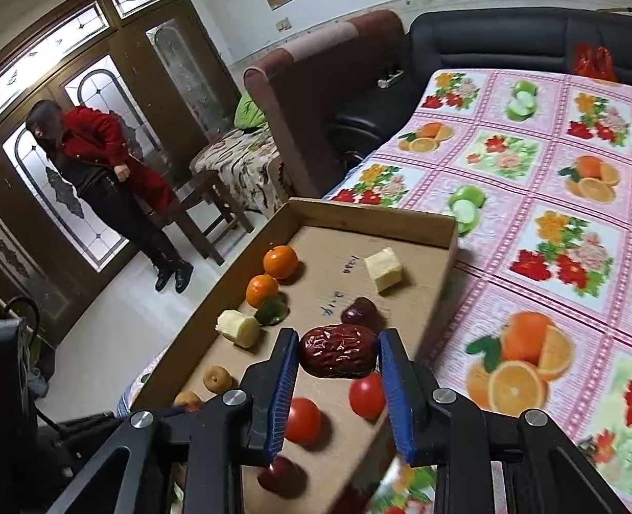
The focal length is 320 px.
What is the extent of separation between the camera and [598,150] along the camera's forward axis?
26.1 cm

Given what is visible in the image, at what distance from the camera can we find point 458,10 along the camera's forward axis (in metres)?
1.10

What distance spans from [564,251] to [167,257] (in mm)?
2095

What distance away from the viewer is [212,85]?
2846 millimetres

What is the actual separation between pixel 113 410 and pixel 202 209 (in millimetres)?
1794

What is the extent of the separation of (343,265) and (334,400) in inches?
5.53

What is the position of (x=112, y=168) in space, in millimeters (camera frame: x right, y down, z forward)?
(-1141, -488, 1436)

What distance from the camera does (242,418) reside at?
0.250 ft

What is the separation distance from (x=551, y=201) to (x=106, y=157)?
1.86m

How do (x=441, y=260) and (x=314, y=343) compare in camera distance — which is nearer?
(x=314, y=343)

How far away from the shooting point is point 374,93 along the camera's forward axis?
53.77 inches

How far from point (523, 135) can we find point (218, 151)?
2.37 meters

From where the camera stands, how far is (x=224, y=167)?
6.667 feet

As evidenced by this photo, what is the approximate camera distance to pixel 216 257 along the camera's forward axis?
1.90 meters

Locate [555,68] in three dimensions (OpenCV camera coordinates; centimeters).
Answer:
(97.1, -78.6, 84.0)

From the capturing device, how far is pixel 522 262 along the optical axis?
23.7 centimetres

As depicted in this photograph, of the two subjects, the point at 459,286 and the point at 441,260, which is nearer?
the point at 459,286

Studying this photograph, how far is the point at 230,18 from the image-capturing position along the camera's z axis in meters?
2.32

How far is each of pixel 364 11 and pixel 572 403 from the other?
2184 mm

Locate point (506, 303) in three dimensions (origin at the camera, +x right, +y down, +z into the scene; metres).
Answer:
(0.155, 0.038, 0.222)

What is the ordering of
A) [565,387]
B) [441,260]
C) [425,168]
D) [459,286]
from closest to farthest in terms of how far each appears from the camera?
[565,387] → [459,286] → [441,260] → [425,168]

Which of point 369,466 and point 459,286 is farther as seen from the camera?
point 459,286

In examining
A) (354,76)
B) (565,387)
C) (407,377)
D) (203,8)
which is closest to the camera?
(407,377)
